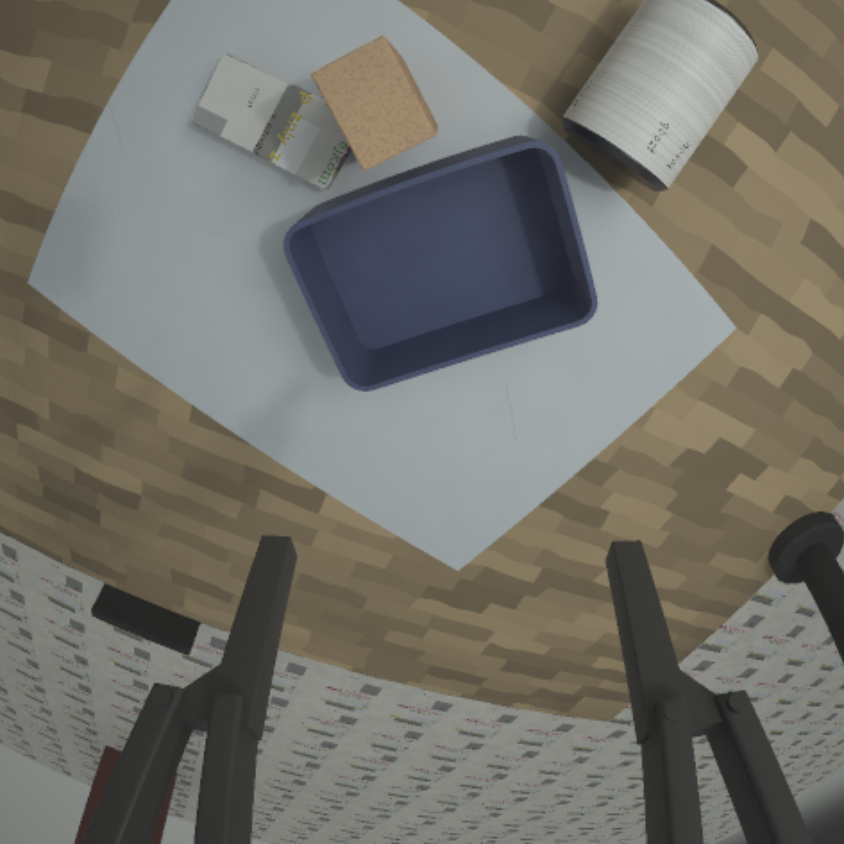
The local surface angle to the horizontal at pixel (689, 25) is 26 deg.
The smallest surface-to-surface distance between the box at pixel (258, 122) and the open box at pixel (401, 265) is 0.8 centimetres.
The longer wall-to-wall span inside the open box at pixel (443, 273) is 15.4 centimetres.
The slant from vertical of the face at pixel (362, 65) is 90 deg.
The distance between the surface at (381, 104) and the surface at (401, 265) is 15.5 centimetres.
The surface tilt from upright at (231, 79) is 90 deg.
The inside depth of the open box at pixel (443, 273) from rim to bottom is 5.5 centimetres.
